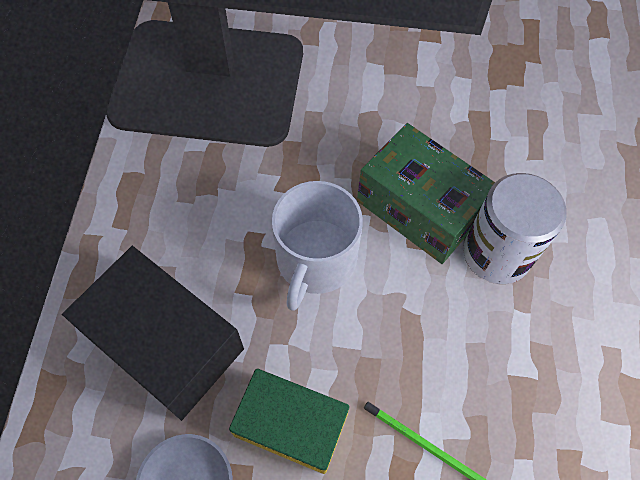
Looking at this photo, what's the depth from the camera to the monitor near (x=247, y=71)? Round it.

about 31 in

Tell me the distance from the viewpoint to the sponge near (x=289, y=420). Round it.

about 22 in

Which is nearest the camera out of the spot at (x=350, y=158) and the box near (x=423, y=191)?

the box near (x=423, y=191)

